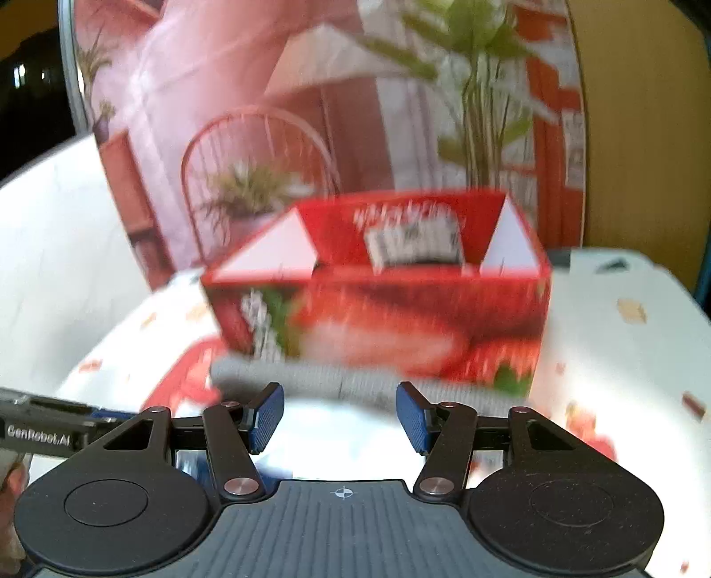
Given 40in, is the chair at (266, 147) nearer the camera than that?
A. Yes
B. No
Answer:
A.
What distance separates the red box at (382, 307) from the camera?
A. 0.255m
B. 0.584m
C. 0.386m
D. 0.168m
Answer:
A.
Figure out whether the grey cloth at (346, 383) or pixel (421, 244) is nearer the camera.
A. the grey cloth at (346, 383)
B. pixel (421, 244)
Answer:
A.
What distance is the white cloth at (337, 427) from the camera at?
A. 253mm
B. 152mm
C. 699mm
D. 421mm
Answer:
A.
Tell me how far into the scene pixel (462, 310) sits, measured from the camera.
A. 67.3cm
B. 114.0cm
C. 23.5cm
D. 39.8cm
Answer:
C.
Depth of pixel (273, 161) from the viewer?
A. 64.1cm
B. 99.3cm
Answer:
A.
